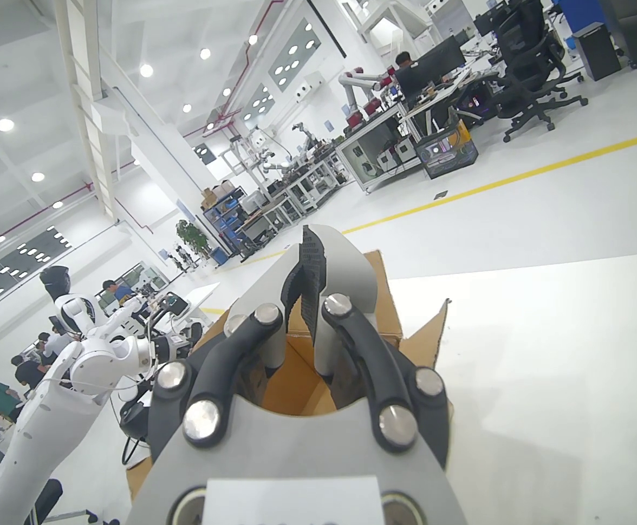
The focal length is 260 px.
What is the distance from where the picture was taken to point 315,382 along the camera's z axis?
602mm

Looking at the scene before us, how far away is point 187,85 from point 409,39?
5.72 meters

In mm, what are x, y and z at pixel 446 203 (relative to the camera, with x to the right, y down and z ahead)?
(1131, -521, 2330)

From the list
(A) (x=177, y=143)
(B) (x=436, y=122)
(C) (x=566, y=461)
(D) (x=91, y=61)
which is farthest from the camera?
(A) (x=177, y=143)

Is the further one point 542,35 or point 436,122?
point 436,122

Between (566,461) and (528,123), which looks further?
(528,123)

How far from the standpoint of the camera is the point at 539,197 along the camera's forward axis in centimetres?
161.1

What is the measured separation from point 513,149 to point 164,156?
6.72 meters

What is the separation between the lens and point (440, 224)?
6.932 ft

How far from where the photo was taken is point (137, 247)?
687.7 cm

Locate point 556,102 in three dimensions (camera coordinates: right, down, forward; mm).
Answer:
(2218, -1472, 2251)

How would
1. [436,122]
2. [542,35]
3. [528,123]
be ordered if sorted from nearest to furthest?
1. [542,35]
2. [528,123]
3. [436,122]

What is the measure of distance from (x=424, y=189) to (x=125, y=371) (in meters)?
3.02

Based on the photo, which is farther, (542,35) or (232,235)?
(232,235)

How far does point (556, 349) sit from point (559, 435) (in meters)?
0.12

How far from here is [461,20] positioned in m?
5.36

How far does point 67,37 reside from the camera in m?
3.69

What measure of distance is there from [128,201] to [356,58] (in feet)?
22.63

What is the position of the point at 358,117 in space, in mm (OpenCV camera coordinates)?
(547, -2057, 3610)

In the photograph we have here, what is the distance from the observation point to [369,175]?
3952 mm

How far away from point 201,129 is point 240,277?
545.0cm

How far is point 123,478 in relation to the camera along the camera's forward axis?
1809 millimetres

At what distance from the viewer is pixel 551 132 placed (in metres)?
2.11
